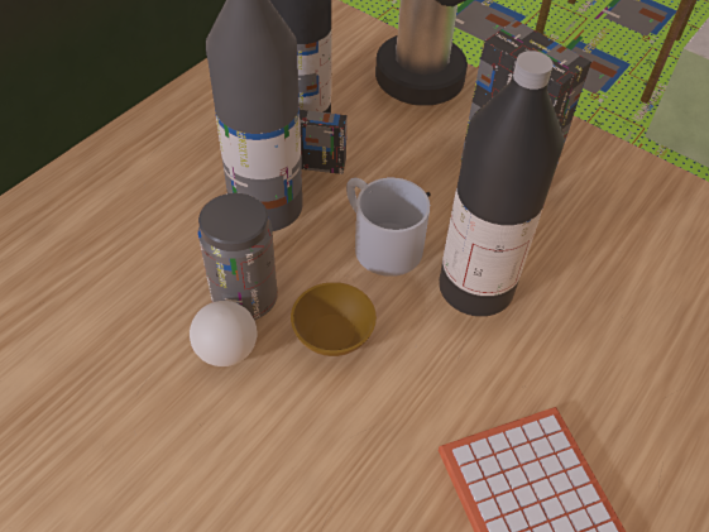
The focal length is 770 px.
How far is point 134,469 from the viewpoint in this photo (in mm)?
734

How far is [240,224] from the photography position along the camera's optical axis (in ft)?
2.446

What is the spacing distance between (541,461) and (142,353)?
1.375 ft

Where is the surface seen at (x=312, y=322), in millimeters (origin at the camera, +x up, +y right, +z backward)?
(-61, -45, -833)

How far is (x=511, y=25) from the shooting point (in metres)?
0.872

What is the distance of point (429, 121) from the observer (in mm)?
1046

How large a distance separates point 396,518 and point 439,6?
62.3cm

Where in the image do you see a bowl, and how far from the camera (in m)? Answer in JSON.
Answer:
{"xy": [333, 319], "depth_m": 0.839}

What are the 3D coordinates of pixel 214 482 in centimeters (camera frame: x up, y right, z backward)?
(-20.2, -13.1, -72.8)

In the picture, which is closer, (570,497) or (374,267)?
(570,497)

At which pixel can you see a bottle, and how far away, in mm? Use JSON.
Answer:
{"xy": [501, 190], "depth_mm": 693}

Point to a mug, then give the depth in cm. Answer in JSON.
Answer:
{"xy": [391, 212], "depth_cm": 91.2}

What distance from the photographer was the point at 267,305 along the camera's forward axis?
82.9cm

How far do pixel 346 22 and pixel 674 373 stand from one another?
706 mm

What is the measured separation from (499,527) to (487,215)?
0.942 feet

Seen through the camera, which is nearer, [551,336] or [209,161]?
[551,336]

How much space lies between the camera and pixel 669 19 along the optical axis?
2.636m

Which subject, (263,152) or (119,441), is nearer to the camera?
(119,441)

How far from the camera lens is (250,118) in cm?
77.8

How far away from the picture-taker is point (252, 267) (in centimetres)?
76.3
